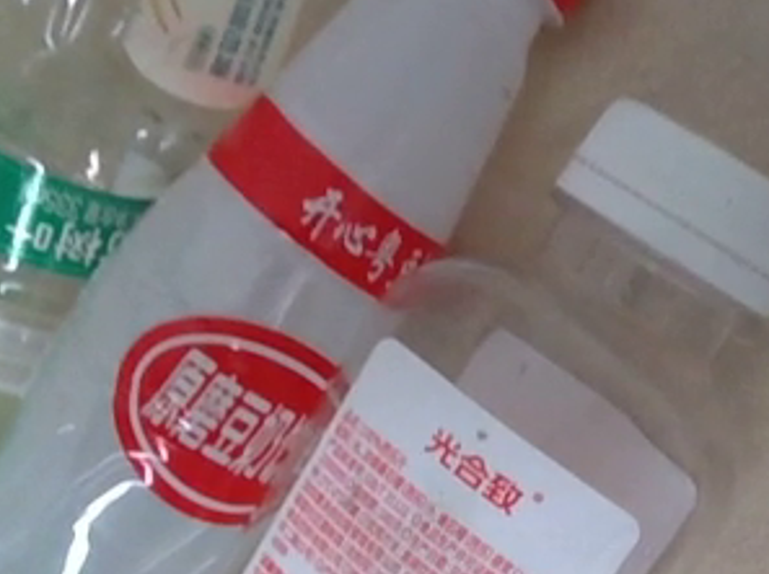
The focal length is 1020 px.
What's the red printed label at (218,394)'s width?
To fit around the red printed label at (218,394), the fingers should spread 3.3 cm.
